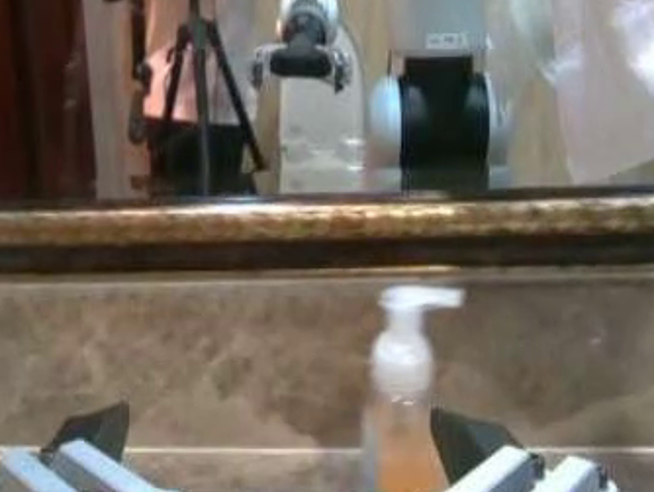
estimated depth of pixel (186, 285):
54 cm
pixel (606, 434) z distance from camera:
58 cm
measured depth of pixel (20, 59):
177 cm
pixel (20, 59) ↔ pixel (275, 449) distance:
158 cm
